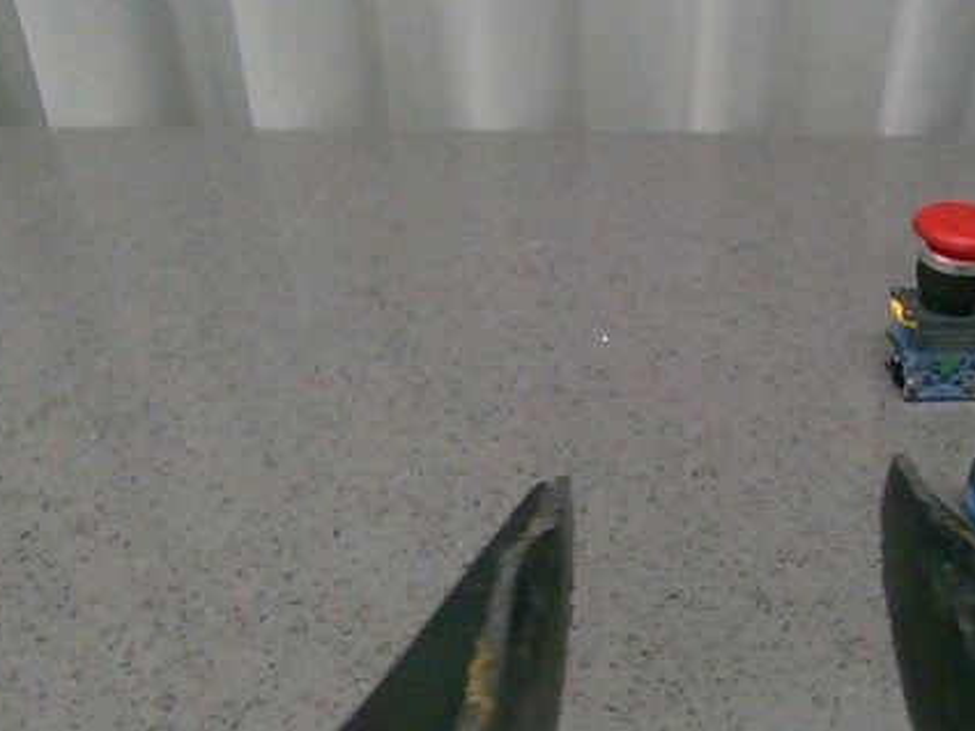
Q1. Do I correct left or right to get aligned with the smaller red-capped button at (962, 233)? Reply in plain English.
A1. Hmm, right.

Q2. How much further along its pointing direction must the tool tip go to reach the level of the smaller red-capped button at (962, 233)? Reply in plain English.
A2. Something like 233 millimetres.

